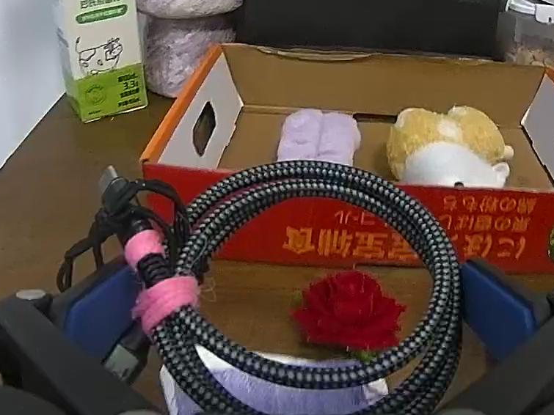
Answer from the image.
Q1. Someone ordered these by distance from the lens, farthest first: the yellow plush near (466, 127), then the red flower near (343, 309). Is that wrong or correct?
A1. Correct.

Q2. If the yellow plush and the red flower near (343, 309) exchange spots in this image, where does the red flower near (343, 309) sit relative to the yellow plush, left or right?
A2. Right.

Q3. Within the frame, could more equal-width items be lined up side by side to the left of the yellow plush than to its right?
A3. Yes.

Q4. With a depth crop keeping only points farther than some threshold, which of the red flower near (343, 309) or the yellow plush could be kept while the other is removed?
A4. The yellow plush.

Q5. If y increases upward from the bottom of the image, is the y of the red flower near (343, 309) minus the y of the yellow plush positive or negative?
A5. Negative.

